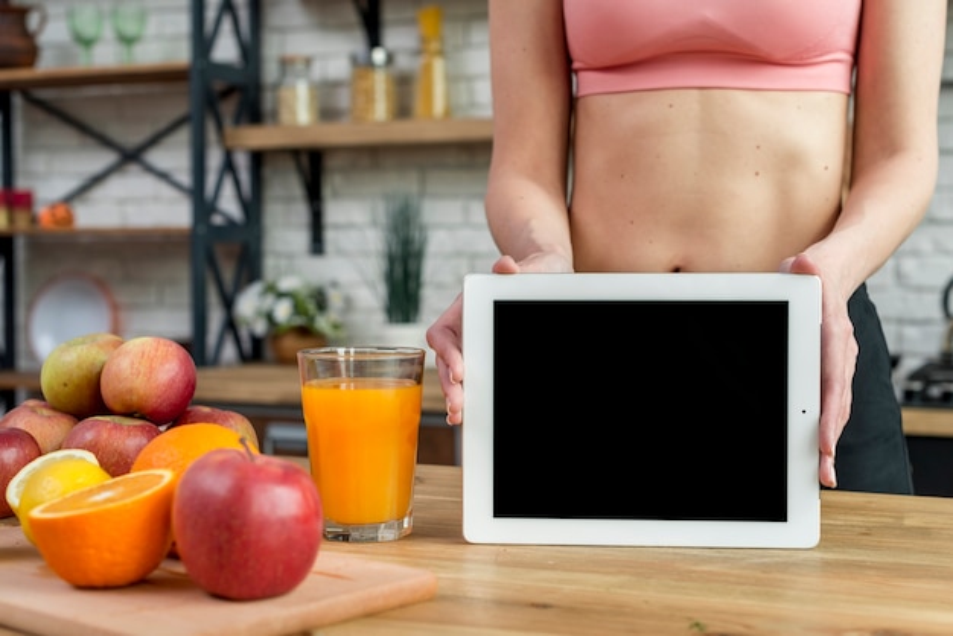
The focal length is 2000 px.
(1) What would you say the width of the red apple near (247,524) is (metres)? A rough figure will do. Answer in a sentence.
Solution: In reality, the red apple near (247,524) is 0.1 m wide.
(2) Distance from the orange near (107,530) to the red apple near (247,524) (metres)? A rough figure will do. Answer in a sentence.
Solution: The distance from the red apple near (247,524) to the orange near (107,530) is 0.1 m.
(3) narrower than 0.11 m, the green apple near (78,375)? Return a boolean.
Solution: True
